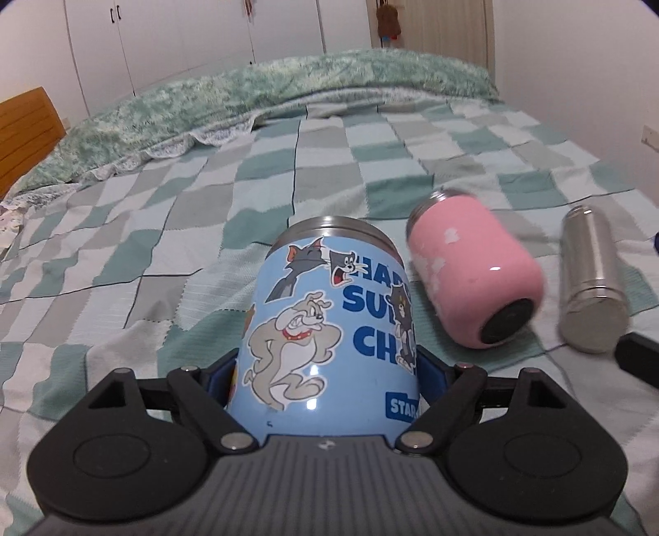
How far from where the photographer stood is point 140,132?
0.747 m

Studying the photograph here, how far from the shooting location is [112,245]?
0.397 metres

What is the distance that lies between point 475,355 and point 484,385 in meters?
0.131

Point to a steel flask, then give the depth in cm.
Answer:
(593, 280), 16.5 cm

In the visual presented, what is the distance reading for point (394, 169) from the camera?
17.25 inches

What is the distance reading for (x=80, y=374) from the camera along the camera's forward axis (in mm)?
198

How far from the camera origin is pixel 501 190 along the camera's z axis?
14.31 inches

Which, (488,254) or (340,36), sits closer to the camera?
(488,254)

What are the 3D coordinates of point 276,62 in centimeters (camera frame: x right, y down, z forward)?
(-15.6, -63.1, 75.0)

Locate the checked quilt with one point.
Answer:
[205, 205]

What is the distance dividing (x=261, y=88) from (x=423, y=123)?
17.83 inches

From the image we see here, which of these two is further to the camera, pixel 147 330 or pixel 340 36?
pixel 340 36

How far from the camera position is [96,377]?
200 mm

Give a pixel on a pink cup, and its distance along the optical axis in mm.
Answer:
(473, 271), 176 mm

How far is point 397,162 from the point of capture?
457mm

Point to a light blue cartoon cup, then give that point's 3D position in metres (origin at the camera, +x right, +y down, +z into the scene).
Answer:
(329, 330), at (0.000, 0.019, 0.105)

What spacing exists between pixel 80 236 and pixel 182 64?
5.522ft

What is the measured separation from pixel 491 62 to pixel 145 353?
248.9cm

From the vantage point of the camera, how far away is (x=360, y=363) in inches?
3.83

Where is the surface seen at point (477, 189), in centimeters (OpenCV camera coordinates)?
(19.8, -11.3, 36.8)

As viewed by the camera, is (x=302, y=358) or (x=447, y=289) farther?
(x=447, y=289)
